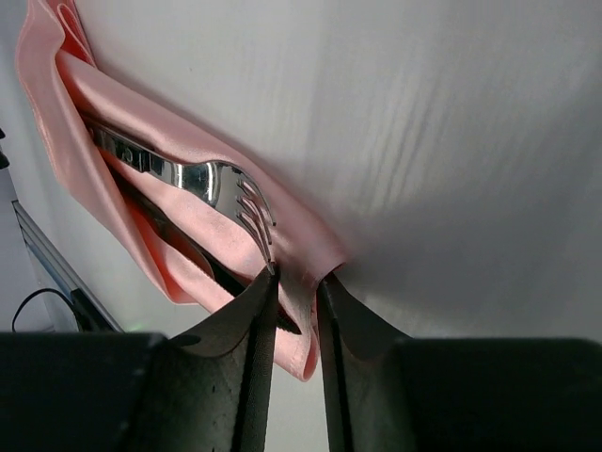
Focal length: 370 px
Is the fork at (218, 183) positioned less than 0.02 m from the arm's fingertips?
no
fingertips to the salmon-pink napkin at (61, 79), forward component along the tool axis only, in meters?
0.115 m in the pointing direction.
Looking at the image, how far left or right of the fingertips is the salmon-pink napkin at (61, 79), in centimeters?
My estimate is 13.5 cm left.
